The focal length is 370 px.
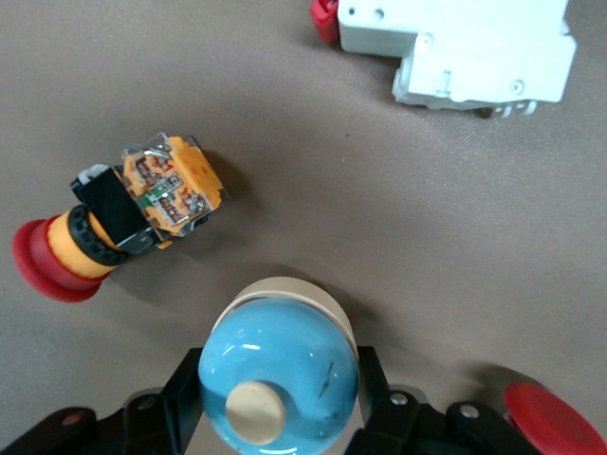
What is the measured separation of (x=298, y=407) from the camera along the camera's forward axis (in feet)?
0.379

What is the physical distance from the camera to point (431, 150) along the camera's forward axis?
14.2 cm

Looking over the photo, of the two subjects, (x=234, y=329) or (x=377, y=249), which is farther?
(x=377, y=249)

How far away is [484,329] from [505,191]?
0.198 ft

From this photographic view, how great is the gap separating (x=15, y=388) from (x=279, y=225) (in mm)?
176

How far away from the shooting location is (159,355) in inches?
7.15

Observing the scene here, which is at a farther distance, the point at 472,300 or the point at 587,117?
the point at 472,300

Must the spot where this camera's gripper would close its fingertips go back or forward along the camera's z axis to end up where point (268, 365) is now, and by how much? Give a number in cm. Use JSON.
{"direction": "back", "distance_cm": 4.7}

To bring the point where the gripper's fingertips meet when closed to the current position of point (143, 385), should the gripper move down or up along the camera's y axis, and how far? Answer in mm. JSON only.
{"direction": "down", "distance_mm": 21}

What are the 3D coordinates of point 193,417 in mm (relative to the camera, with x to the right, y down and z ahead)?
(-42, 71, 138)

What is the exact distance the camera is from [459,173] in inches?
5.64

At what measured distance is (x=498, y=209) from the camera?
0.476 feet

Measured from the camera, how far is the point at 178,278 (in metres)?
0.169

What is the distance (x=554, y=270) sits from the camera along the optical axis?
14.8 cm

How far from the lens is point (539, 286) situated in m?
0.151

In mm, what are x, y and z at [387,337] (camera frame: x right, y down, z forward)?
(37, 49, 165)

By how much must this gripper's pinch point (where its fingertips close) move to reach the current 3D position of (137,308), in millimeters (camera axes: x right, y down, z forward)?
(-70, -21, 12)

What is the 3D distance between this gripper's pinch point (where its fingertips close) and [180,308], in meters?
0.054

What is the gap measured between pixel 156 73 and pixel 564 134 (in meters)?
0.160

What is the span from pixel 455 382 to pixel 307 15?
0.547 feet

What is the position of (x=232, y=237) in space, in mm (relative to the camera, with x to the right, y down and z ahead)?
(-32, 4, 161)

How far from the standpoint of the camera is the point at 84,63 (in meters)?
0.150

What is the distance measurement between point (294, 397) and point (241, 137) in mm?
100

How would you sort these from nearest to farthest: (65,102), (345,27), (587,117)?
1. (345,27)
2. (587,117)
3. (65,102)

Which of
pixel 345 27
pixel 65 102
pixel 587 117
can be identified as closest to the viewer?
pixel 345 27

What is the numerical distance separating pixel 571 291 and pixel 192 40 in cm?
18.4
